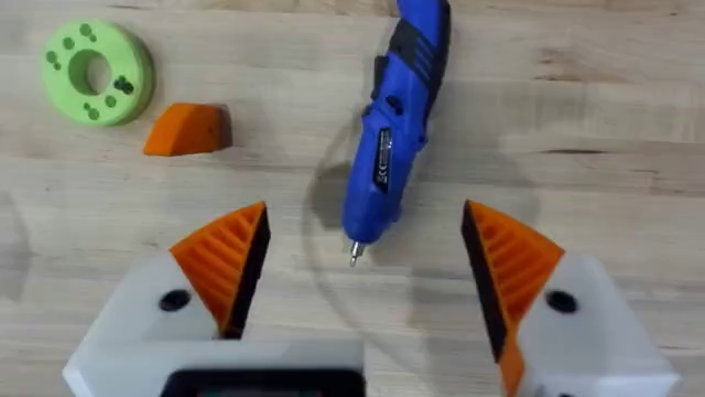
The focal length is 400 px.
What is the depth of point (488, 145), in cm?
34.8
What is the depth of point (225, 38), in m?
0.348
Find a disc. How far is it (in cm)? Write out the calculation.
Position in the image: (98, 73)
Opposite edges: (41, 72), (155, 72)
Size in pixels = 155 - 41 = 114 px
True size ≈ 9.2 cm
Depth = focal length · true size / size in pixels = 400 · 9.2 / 114 = 32.3 cm
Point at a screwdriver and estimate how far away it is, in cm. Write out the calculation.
Position in the image: (392, 121)
Opposite edges: (361, 121), (425, 137)
Size in pixels = √((425 - 361)² + (137 - 121)²) = 66 px
True size ≈ 5.2 cm
Depth = focal length · true size / size in pixels = 400 · 5.2 / 66 = 31.5 cm
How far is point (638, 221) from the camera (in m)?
0.350
